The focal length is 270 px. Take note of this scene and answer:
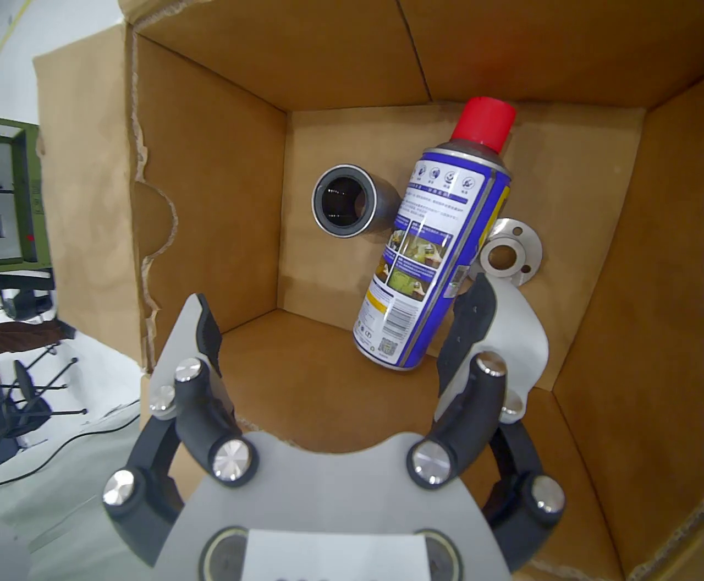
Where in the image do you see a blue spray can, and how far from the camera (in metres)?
(435, 248), 0.170 metres

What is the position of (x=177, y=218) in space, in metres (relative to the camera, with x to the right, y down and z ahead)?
(-0.120, -0.046, 0.188)

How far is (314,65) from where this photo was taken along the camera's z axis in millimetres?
168

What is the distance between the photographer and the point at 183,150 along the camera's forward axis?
18.0 cm

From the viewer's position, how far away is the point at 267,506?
0.050 m

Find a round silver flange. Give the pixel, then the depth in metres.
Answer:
[508, 252], 0.197 metres

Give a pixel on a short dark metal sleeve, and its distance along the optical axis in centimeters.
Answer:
(342, 202), 21.5 centimeters

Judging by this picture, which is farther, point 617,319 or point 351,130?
point 351,130

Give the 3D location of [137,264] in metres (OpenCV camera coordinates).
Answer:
(-0.140, -0.011, 0.175)

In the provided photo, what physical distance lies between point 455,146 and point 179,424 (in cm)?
19.2

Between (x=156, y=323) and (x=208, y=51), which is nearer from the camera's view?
(x=208, y=51)

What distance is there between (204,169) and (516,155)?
238 millimetres

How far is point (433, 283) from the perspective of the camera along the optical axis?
0.178m

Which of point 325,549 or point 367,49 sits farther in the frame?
point 367,49

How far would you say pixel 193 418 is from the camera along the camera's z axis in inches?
2.69

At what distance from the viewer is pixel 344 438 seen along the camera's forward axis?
6.11 inches

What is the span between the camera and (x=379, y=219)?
0.621 feet

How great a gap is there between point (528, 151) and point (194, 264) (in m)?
0.273

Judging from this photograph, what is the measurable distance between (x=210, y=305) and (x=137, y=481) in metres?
0.187

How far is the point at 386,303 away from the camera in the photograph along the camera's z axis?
19.4 centimetres
